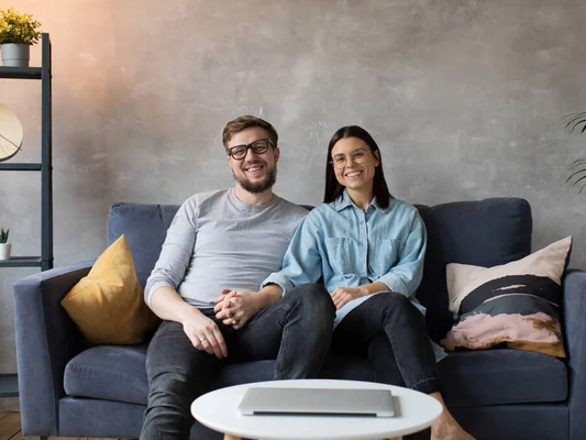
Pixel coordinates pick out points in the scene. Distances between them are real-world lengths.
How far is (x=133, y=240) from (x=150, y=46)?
892 millimetres

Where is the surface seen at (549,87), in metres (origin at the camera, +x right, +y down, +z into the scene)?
(1.09, -0.56, 2.97)

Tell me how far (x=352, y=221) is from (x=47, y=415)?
1.18 m

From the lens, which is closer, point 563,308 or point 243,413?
point 243,413

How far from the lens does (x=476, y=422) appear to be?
2.11 m

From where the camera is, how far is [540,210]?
3.00m

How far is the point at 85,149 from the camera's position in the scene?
305 cm

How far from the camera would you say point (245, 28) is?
3.02m

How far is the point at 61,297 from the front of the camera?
7.39ft

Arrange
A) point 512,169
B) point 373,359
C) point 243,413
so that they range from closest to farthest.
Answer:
1. point 243,413
2. point 373,359
3. point 512,169

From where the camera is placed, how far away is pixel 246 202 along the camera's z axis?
2.52 metres

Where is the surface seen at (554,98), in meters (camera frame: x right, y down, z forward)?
(1.11, -0.52, 2.97)

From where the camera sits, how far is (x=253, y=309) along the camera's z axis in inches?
85.1

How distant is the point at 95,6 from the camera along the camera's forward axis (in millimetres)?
3029

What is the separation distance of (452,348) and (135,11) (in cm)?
193

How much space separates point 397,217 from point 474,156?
70cm

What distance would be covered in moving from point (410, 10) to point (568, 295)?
1.42 meters

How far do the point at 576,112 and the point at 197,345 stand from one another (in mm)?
1930

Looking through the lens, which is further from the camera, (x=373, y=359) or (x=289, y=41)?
(x=289, y=41)

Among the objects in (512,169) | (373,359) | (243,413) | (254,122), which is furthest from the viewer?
(512,169)

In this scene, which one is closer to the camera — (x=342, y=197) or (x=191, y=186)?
(x=342, y=197)

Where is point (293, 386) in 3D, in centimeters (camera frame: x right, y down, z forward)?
(0, 37, 158)

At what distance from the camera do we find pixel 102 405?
2.16 metres
